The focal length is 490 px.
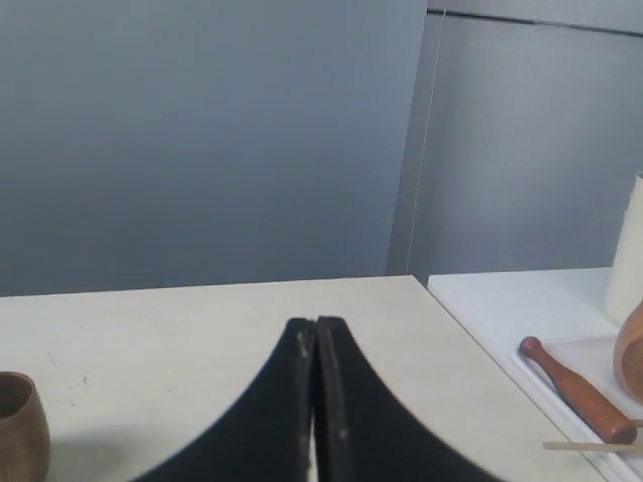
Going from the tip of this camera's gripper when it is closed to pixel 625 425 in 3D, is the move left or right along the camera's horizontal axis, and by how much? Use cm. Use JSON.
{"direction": "right", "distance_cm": 26.7}

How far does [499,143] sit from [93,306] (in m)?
0.854

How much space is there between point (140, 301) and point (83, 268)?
0.310 meters

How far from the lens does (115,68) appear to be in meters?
0.785

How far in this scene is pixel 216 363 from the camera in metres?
0.530

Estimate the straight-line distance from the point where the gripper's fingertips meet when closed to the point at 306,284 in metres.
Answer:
0.588

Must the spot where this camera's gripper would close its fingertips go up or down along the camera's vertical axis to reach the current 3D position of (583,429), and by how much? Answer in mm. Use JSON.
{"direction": "down", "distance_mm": 158}

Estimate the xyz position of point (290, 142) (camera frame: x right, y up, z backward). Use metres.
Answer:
(-0.054, 0.145, -0.911)

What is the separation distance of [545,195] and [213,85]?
31.15 inches

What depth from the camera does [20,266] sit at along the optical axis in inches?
33.34

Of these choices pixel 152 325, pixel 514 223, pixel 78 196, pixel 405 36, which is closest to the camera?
pixel 152 325

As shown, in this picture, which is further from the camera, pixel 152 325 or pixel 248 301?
pixel 248 301

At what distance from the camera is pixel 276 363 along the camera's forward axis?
0.092 metres

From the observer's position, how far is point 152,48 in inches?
31.07

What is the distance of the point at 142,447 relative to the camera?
421mm

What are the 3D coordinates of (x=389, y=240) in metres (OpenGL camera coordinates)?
(0.148, -0.042, -1.060)

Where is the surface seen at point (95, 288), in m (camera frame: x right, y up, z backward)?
(-0.405, -0.122, -0.900)

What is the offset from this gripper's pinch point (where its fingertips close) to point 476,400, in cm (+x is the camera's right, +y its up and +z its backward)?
(15.9, -15.0, -38.6)

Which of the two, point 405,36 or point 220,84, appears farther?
point 405,36

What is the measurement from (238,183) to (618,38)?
2.838 ft

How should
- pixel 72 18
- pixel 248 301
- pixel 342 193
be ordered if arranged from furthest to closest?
pixel 342 193 → pixel 72 18 → pixel 248 301

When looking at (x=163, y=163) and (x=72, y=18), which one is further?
(x=163, y=163)

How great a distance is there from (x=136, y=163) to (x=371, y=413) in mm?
839

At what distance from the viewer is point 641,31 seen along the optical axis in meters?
1.091

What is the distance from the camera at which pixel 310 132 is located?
915mm

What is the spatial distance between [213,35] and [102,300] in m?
0.451

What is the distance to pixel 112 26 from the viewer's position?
2.503 feet
